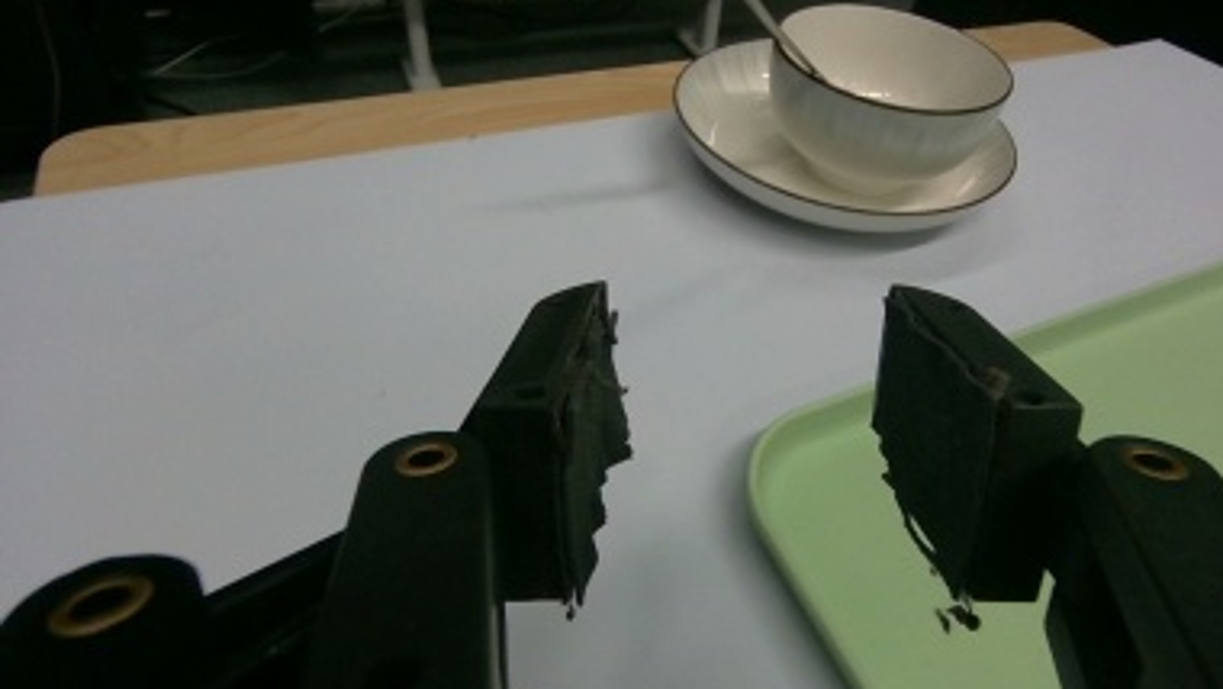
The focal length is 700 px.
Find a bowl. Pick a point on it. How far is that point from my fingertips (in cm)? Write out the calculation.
Where the fingertips would meet: pixel (744, 331), depth ≈ 11.2 cm
Bowl: pixel (883, 123), depth ≈ 29.9 cm
Ahead = object depth - fingertip depth = 29.9 - 11.2 = 18.7 cm
Right of the fingertips ≈ 7.6 cm
Down from the fingertips ≈ -8.6 cm
Total distance = √(ahead² + right² + down²) = √(18.7² + 7.6² + (-8.6)²) = 21.9 cm
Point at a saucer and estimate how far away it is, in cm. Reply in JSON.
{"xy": [722, 104], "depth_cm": 40.3}
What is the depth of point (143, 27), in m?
1.675
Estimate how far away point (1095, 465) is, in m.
0.070
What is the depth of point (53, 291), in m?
0.268
